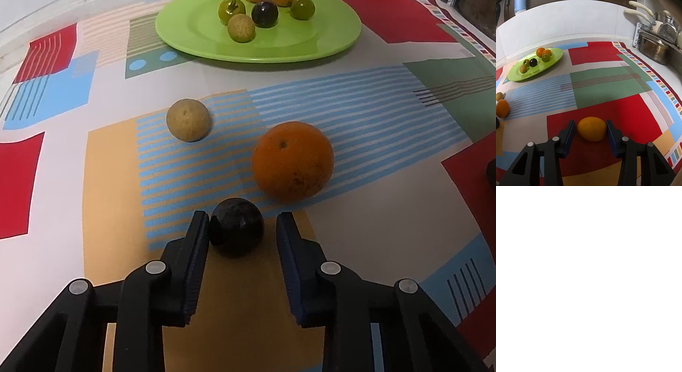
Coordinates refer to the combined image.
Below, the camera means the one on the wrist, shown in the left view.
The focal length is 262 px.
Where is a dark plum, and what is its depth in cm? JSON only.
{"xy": [237, 227], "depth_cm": 10.8}
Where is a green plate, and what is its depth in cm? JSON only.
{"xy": [288, 50], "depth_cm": 20.7}
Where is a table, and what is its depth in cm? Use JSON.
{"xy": [109, 171], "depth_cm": 15.5}
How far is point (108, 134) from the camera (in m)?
0.173
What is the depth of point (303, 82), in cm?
19.8
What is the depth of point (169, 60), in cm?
22.5
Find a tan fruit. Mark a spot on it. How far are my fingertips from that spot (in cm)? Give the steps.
Where the fingertips would meet: pixel (242, 220), depth ≈ 13.1 cm
Tan fruit: pixel (188, 119), depth ≈ 15.1 cm
Forward = object depth − fingertip depth = 15.1 − 13.1 = 2.0 cm
Right of the fingertips ≈ -3.2 cm
Down from the fingertips ≈ -5.4 cm
Distance = √(forward² + right² + down²) = √(2.0² + (-3.2)² + (-5.4)²) = 6.6 cm
